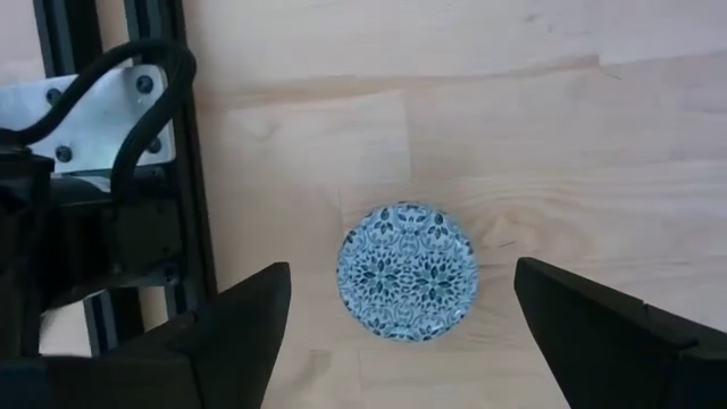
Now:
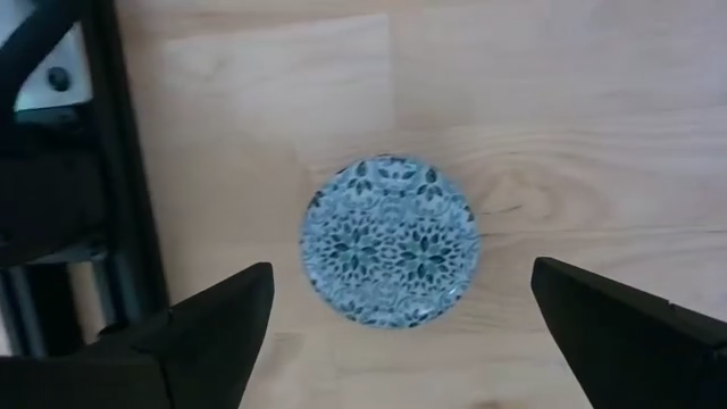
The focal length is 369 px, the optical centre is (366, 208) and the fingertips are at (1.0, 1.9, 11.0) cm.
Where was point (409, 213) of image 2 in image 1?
[422, 248]
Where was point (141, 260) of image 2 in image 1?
[203, 285]
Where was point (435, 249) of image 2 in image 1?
[443, 276]
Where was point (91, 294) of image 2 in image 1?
[162, 313]
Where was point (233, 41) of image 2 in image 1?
[282, 111]
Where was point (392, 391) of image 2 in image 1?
[409, 403]
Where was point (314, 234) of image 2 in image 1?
[347, 264]
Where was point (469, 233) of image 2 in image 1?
[469, 264]
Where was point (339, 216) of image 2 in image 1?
[367, 250]
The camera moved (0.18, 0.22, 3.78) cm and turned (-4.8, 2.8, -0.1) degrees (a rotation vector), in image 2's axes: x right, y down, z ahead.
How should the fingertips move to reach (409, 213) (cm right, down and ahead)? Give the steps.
Same point in image 1: (422, 248)
Lens distortion: small
Without the rotation = (422, 248) rotated by (4.8, -2.8, 0.1) degrees = (403, 217)
Parallax in x = 403 - 409 = -6 px, too small to triangulate
Depth by eye ≈ 12.4 cm
Right of the camera = (x - centre x) · depth / focal length = (409 - 366) · 12.4 / 369 = 1.4 cm
Down from the camera = (y - centre y) · depth / focal length = (213 - 208) · 12.4 / 369 = 0.2 cm
Offset = (right, down, depth) - fingertips = (1.4, 0.2, 12.4) - (1.0, 1.9, 11.0) = (0.4, -1.7, 1.4) cm
Between the fingers? no
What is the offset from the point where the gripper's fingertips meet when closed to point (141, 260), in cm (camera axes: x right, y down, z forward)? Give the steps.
Same point in image 1: (203, 285)
Lens distortion: small
Without the rotation = (203, 285) rotated by (4.8, -2.8, 0.1) degrees = (183, 254)
Parallax in x = 183 - 141 = 42 px
Pixels from centre = 183 - 366 = -183 px
Depth = (focal length · move right - pixels from centre · move ahead) / parallax = (369 · 0.18 - (-183) · 3.78) / 42 = (66.42 - (-691.74)) / 42 = 758.16 / 42 = 18.1 cm
Right of the camera = (x - centre x) · depth / focal length = (141 - 366) · 18.1 / 369 = -11.0 cm
Down from the camera = (y - centre y) · depth / focal length = (260 - 208) · 18.1 / 369 = 2.6 cm
Offset = (right, down, depth) - fingertips = (-11.0, 2.6, 18.1) - (1.0, 1.9, 11.0) = (-12.0, 0.7, 7.1) cm
Between the fingers? no
